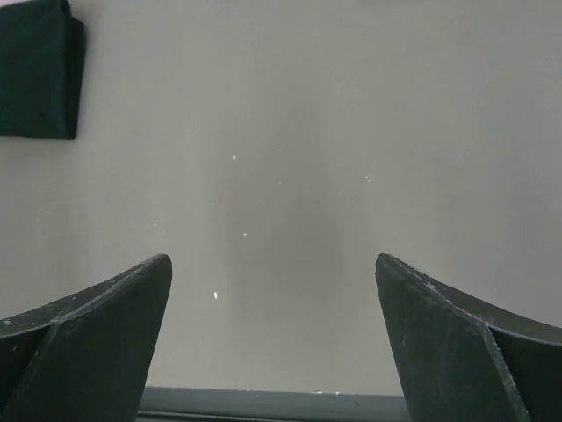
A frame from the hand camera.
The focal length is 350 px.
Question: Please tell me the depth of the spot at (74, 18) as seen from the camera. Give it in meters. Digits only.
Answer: 0.579

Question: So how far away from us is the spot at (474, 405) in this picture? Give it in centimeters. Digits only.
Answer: 7.6

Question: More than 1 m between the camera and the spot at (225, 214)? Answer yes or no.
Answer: No.

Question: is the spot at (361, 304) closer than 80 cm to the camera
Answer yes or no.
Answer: Yes.

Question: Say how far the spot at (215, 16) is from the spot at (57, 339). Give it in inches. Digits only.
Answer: 21.7

